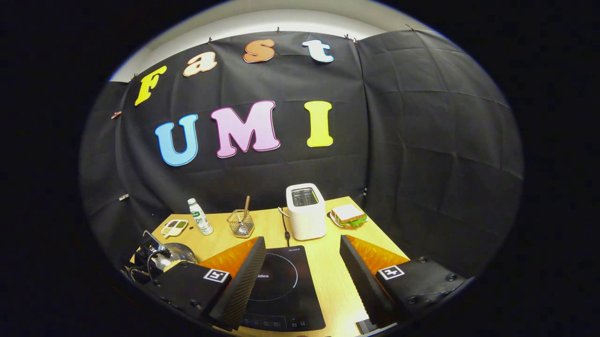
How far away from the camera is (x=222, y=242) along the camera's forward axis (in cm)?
51.0

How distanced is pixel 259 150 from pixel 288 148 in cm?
17.2

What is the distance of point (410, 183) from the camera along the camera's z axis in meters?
0.73

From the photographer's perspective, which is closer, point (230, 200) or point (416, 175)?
point (416, 175)

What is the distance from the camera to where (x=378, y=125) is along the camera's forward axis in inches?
34.02

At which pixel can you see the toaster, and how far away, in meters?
(306, 211), 0.469 meters

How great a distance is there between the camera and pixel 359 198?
1.11 m

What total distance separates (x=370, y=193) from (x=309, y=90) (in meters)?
0.93

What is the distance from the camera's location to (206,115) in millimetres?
696

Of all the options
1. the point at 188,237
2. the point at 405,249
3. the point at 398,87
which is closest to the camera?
the point at 188,237

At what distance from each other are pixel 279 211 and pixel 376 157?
0.74m

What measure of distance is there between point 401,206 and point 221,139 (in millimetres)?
1217

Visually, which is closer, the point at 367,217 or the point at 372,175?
the point at 367,217

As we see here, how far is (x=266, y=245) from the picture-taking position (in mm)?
502

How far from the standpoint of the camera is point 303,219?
0.48 m

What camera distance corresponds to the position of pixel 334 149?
37.01 inches

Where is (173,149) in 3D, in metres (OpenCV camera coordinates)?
(-0.793, -0.166, 0.665)

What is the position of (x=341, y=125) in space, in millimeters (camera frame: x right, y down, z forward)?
(262, -345, 908)
